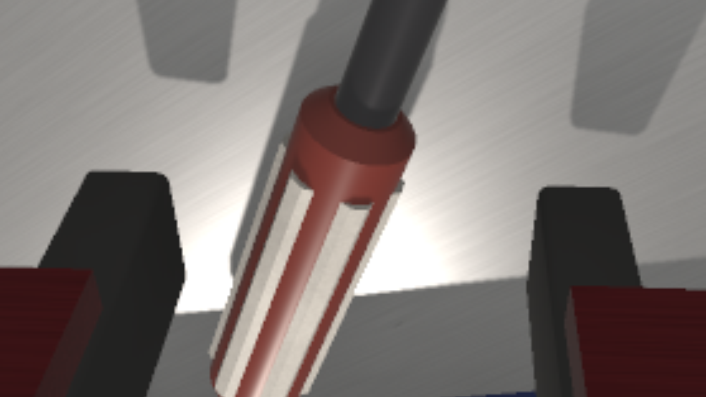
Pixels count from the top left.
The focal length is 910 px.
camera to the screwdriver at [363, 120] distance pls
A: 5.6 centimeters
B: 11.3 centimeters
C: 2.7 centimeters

B

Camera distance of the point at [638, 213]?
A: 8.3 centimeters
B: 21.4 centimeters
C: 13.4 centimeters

C

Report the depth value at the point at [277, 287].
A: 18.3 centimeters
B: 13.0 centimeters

B

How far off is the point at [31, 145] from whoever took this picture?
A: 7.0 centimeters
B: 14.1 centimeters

B

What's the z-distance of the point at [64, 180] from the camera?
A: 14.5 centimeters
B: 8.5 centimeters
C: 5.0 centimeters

A

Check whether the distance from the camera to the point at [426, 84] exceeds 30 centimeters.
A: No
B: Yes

A

